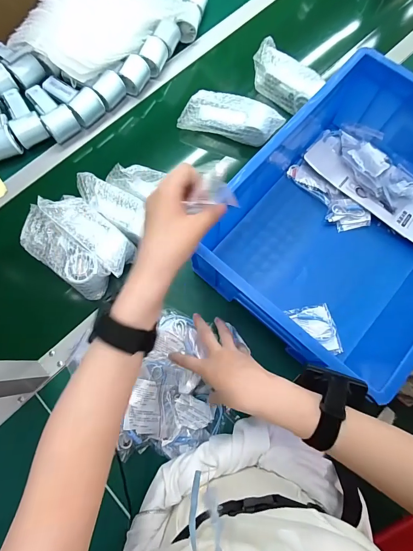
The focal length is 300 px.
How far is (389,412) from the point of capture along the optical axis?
1157 millimetres

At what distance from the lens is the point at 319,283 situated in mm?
585

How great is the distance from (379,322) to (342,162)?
0.32 metres

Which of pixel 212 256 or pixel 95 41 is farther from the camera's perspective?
pixel 95 41

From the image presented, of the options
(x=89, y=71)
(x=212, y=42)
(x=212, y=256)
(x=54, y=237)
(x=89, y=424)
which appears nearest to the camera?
(x=89, y=424)

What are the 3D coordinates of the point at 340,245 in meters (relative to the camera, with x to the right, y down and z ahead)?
(0.265, -0.060, 0.601)

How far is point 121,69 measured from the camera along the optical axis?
0.65 m

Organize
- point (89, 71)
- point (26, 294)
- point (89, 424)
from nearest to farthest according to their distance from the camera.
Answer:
point (89, 424) < point (89, 71) < point (26, 294)

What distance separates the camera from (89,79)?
62.8 centimetres

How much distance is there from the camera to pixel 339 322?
0.56 metres

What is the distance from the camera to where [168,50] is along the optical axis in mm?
685

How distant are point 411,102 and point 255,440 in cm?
59.9

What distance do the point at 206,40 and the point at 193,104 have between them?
24.5 centimetres

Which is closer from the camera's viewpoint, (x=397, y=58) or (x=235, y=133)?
(x=235, y=133)

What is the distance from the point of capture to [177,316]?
0.47 metres

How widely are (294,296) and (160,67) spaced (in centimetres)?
57.8

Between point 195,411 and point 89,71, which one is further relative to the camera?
point 89,71

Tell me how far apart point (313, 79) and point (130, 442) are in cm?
78.8

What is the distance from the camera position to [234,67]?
1.02m

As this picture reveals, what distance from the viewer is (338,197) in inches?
23.34

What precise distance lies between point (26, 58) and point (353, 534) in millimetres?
967

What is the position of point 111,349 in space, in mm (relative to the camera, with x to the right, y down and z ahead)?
(-85, 66, 272)

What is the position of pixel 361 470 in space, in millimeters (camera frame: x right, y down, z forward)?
(163, 205, 319)
